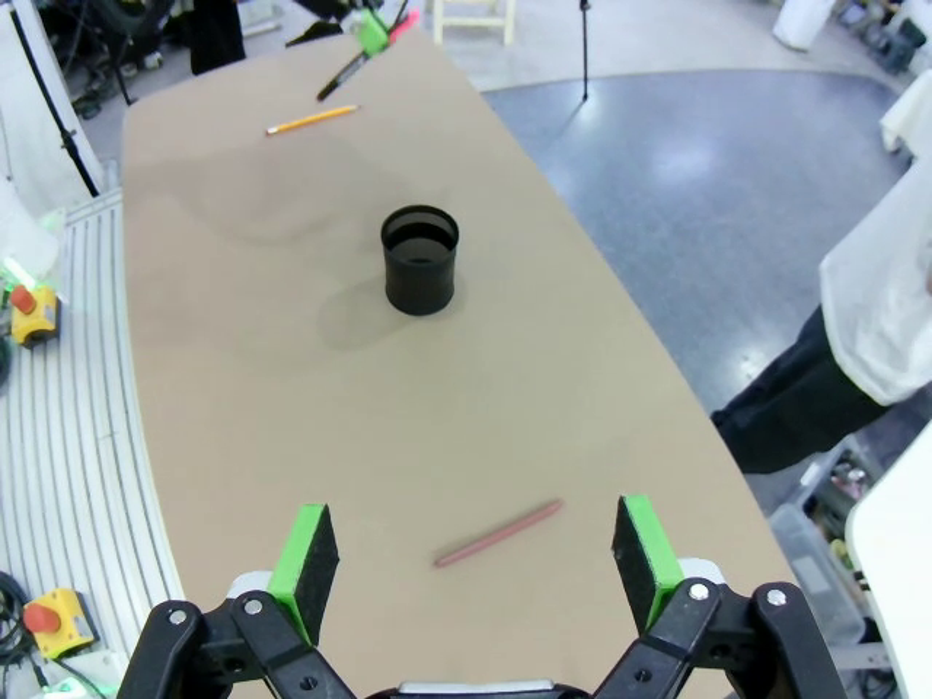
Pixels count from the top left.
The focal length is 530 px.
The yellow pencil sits 30 in from the camera.
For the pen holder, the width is 3 in.
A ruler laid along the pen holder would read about 5 in.
